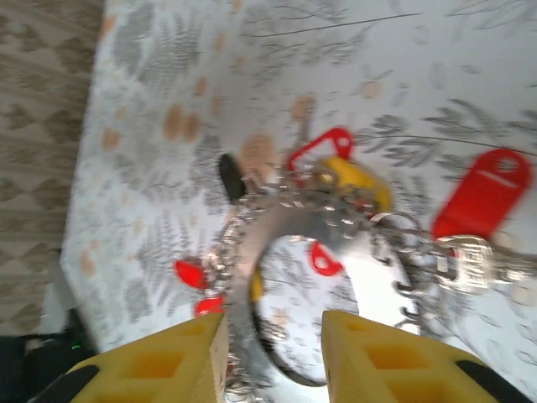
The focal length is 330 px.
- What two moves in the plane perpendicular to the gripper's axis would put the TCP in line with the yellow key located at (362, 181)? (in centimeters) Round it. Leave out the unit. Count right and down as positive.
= (5, -1)
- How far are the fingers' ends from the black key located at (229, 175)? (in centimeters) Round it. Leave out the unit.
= 18
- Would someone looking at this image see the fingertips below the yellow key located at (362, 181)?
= yes
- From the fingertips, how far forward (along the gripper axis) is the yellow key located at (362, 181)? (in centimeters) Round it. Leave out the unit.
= 9
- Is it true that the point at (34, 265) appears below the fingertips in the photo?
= no
